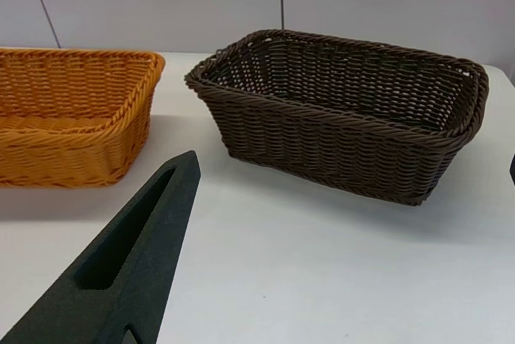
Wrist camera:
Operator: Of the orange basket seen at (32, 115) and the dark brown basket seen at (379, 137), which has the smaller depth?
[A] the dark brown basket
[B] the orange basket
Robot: A
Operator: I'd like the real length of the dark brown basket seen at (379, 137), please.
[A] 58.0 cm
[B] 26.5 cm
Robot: B
